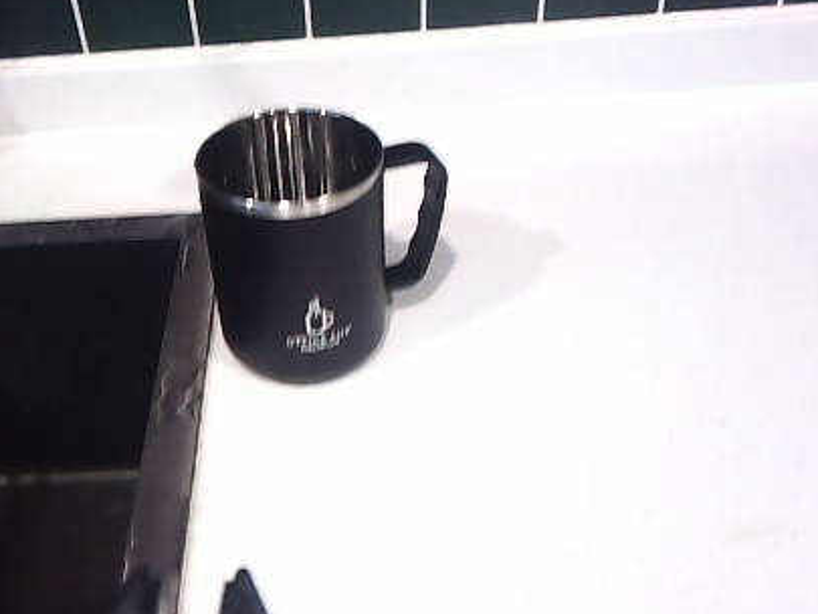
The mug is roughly 115 mm across.
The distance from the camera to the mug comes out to 393 mm.
